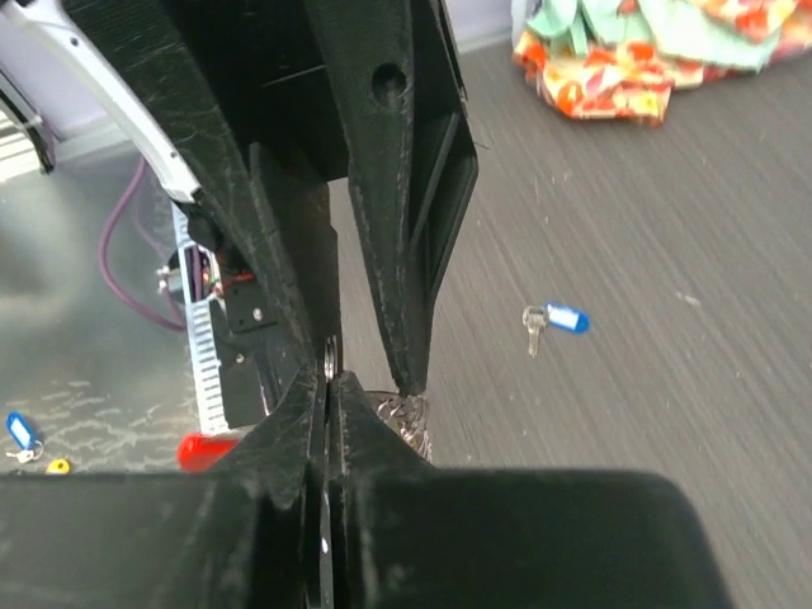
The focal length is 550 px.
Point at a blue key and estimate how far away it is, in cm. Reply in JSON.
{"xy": [569, 317], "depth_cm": 54.4}
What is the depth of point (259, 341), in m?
0.588
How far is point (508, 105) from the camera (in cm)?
68.5
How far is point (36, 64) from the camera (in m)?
0.692
